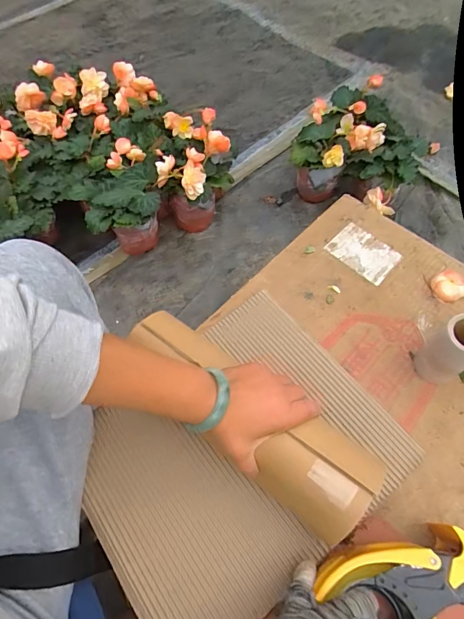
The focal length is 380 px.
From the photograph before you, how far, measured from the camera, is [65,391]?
9.94 inches

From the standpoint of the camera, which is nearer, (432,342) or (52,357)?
(52,357)

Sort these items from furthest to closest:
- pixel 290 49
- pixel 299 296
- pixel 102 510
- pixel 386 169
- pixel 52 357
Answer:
pixel 290 49
pixel 386 169
pixel 299 296
pixel 102 510
pixel 52 357

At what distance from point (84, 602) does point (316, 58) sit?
4.753ft

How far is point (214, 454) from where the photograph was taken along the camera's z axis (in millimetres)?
455

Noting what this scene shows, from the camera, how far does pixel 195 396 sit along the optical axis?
320mm

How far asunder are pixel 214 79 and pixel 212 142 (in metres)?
0.605

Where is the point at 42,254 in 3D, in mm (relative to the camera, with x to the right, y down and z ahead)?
(-177, -51, 357)

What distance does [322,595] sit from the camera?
0.346 m

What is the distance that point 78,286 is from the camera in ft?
1.241

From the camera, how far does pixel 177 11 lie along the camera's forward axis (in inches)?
61.90

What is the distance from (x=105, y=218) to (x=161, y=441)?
0.484 metres

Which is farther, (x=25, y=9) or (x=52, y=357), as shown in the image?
(x=25, y=9)

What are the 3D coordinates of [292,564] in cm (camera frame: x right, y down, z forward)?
(6.2, 26.4, 39.6)

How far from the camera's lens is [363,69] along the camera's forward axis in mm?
1166

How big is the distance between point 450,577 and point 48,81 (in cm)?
127.7

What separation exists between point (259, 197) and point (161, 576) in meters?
0.824

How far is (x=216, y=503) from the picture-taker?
43.5cm

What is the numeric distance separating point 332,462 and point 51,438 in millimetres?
264

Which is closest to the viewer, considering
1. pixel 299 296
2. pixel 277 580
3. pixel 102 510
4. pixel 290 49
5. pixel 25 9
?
pixel 277 580

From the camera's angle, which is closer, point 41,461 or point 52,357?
point 52,357

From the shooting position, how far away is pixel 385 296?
551 millimetres

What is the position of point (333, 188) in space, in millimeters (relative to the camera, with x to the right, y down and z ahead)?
(243, -289, 918)
